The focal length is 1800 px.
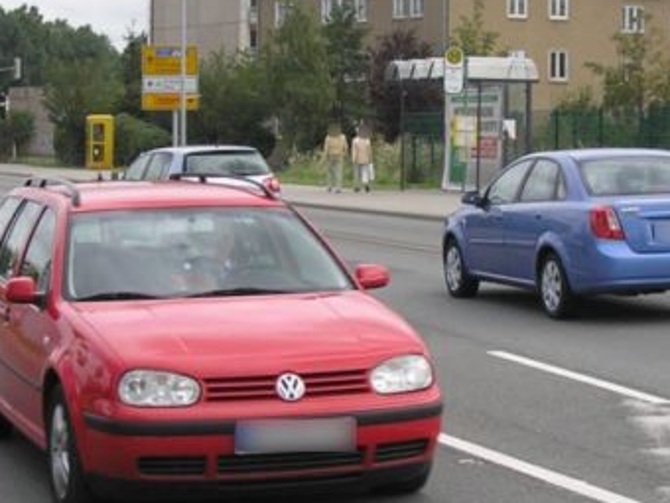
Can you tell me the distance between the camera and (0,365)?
9.29 m

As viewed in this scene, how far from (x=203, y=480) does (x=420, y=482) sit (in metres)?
1.13

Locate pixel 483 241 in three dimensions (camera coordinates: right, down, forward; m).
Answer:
(1.43, -0.09, 17.22)

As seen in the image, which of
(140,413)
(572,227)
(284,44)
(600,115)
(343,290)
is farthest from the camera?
(284,44)

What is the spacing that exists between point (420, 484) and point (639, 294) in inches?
338

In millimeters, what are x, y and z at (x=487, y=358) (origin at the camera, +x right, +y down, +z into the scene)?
(1110, 772, 13086)

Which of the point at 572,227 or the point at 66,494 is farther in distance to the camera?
the point at 572,227

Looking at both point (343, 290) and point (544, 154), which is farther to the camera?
point (544, 154)

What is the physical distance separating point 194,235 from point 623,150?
7999 millimetres

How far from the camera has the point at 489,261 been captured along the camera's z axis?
1712cm

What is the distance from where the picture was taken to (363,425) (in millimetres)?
7455

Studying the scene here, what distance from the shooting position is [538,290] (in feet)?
52.6

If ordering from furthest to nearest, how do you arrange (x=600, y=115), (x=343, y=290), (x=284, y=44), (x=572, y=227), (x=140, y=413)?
(x=284, y=44)
(x=600, y=115)
(x=572, y=227)
(x=343, y=290)
(x=140, y=413)

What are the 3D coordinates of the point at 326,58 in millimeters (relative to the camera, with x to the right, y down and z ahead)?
(-313, -6731, 62460)

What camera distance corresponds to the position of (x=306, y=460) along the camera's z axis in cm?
741

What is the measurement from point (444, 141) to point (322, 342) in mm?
38939

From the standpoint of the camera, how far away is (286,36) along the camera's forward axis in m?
61.2

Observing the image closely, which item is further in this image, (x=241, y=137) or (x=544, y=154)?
(x=241, y=137)

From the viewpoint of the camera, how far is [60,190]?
943 centimetres

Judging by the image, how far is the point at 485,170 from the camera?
40965mm

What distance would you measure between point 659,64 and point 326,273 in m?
51.8

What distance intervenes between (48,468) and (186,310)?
149 centimetres

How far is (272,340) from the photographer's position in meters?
7.57
